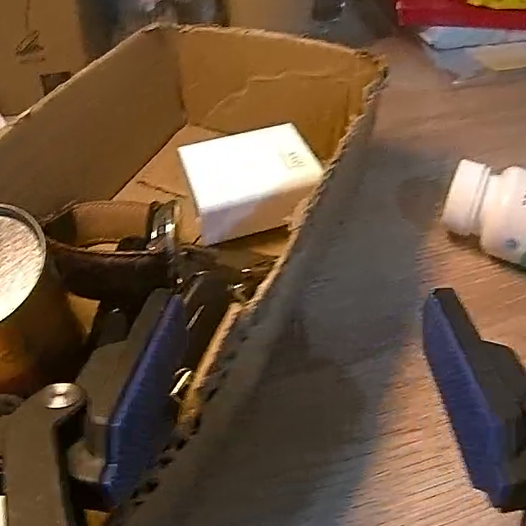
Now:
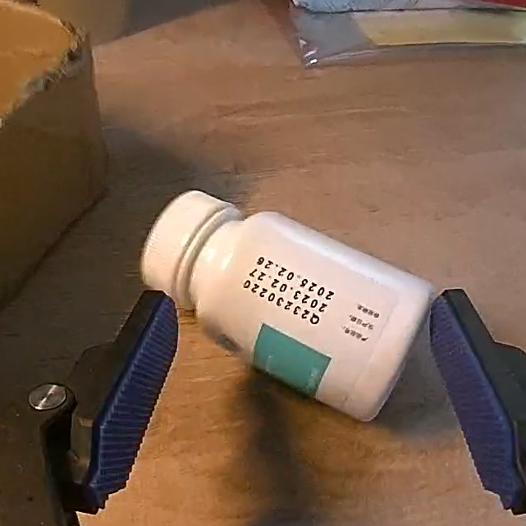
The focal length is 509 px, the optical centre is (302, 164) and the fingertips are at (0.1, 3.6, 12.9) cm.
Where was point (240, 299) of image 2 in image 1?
[521, 212]
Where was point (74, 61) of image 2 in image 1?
[382, 78]
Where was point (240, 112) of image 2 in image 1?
[424, 121]
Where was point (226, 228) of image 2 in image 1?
[495, 178]
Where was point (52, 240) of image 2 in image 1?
[341, 215]
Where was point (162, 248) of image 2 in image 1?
[458, 195]
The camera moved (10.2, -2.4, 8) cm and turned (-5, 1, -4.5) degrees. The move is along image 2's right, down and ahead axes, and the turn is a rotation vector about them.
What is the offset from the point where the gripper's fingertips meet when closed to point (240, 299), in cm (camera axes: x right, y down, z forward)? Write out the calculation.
Same point in image 1: (521, 212)
Lens distortion: too large to triangulate
Depth by eye ≈ 12.2 cm
Right of the camera = (x - centre x) × depth / focal length = (240 - 302) × 12.2 / 509 = -1.5 cm
Down from the camera = (y - centre y) × depth / focal length = (299 - 164) × 12.2 / 509 = 3.2 cm
Offset = (right, down, depth) - fingertips = (-1.5, 3.2, 12.2) - (0.1, 3.6, 12.9) = (-1.6, -0.4, -0.7) cm
Would the fingertips close on that exact spot? yes
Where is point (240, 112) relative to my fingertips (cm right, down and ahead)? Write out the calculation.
Same point in image 1: (424, 121)
Lens distortion: small
Without the rotation = (424, 121) rotated by (5, -1, 4.5) degrees = (421, 86)
Shift in x = 421 - 240 = 181 px
Pixels from centre = 421 - 302 = 119 px
Depth = (focal length × move right - pixels from centre × move ahead) / shift = (509 × 10.2 - 119 × 8) / 181 = (5191.8 - 952) / 181 = 4239.8 / 181 = 23.4 cm
Right of the camera = (x - centre x) × depth / focal length = (240 - 302) × 23.4 / 509 = -2.9 cm
Down from the camera = (y - centre y) × depth / focal length = (112 - 164) × 23.4 / 509 = -2.4 cm
Offset = (right, down, depth) - fingertips = (-2.9, -2.4, 23.4) - (0.1, 3.6, 12.9) = (-3.0, -6.0, 10.5) cm
Would the fingertips close on that exact spot? no
